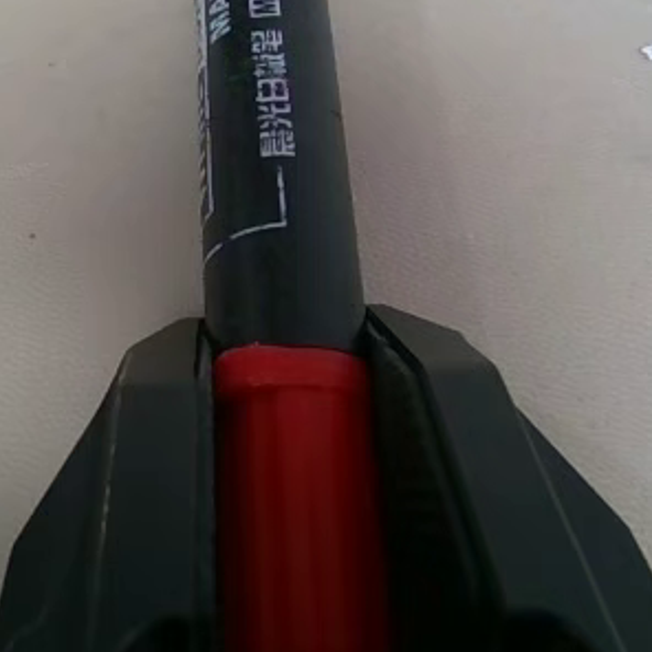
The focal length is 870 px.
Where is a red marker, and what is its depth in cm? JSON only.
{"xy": [305, 633], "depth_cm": 7.0}
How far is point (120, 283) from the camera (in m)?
0.11
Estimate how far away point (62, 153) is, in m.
0.12
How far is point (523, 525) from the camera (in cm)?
6.1
